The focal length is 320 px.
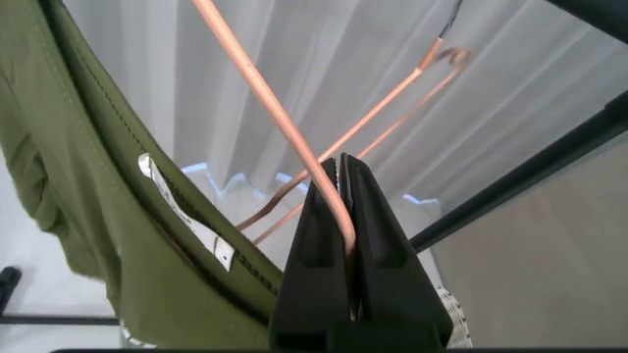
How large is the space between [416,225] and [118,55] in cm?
142.5

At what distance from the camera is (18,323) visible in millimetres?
815

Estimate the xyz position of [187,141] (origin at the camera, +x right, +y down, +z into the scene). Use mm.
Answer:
(-427, -124, 1097)

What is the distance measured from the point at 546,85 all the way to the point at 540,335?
0.879 meters

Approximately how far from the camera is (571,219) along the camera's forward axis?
1.082 metres

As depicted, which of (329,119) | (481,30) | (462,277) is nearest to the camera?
(481,30)

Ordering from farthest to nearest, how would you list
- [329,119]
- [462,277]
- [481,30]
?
[462,277]
[329,119]
[481,30]

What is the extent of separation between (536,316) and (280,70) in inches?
49.17

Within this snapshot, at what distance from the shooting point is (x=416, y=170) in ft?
4.518

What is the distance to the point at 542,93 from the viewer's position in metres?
1.056

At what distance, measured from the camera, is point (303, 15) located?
0.788 metres

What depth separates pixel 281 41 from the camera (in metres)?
0.835

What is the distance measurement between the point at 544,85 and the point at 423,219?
0.836m

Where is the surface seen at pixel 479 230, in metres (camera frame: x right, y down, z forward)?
(0.758, 0.241, 1.403)

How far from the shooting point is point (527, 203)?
1233 millimetres

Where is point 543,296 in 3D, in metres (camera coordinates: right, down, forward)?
(0.846, 0.434, 1.126)

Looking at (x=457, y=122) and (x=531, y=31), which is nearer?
(x=531, y=31)

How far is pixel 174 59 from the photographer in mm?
821

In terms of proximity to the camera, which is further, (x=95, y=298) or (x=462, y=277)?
(x=462, y=277)

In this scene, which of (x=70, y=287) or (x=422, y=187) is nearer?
(x=70, y=287)

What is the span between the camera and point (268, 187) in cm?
131.7

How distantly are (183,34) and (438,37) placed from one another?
2.203ft

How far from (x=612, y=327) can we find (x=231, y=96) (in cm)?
136.4
